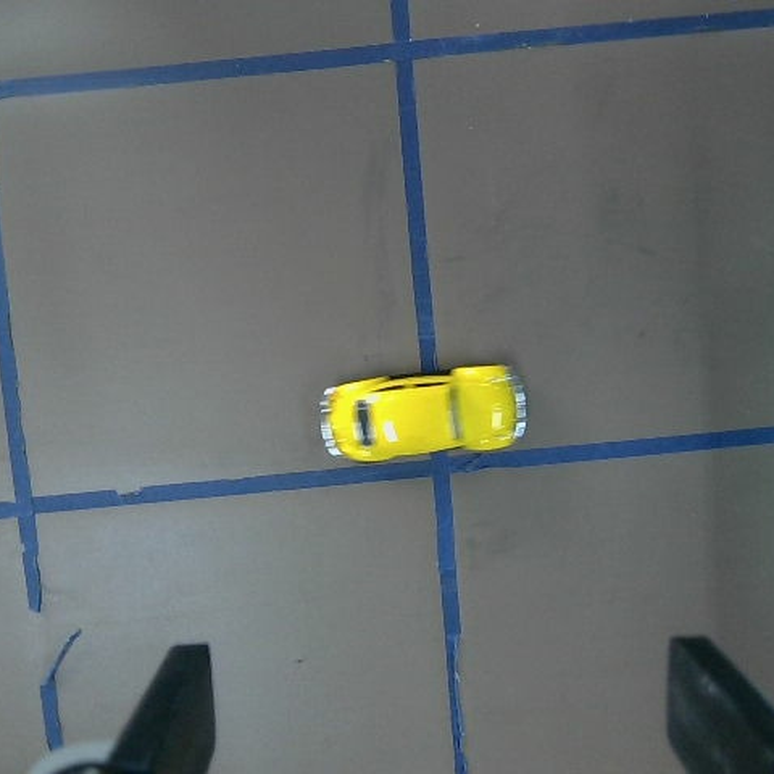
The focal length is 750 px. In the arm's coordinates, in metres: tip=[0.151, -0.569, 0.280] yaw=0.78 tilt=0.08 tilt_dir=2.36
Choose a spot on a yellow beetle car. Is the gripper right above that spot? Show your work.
Yellow beetle car: at (384, 418)
Going straight down, the gripper lands at: (402, 480)
Offset right in the picture ≈ -0.010 m
Offset up in the picture ≈ 0.038 m
Picture right, in the arm's axes = (cos(yaw), sin(yaw)) = (cos(0.78), sin(0.78)) = (0.711, 0.703)
Picture up, in the arm's axes = (-sin(yaw), cos(yaw)) = (-0.703, 0.711)
Move = offset right · picture right + offset up · picture up = -0.010 · (0.711, 0.703) + 0.038 · (-0.703, 0.711) = (-0.034, 0.020) m
Target = tip + move = (0.151, -0.569) + (-0.034, 0.020) = (0.117, -0.549) m
Distance to move = √((-0.034)² + 0.020²) = 0.039 m
Lined up (within 0.02 m)? 0.039 ≥ 0.02, so no
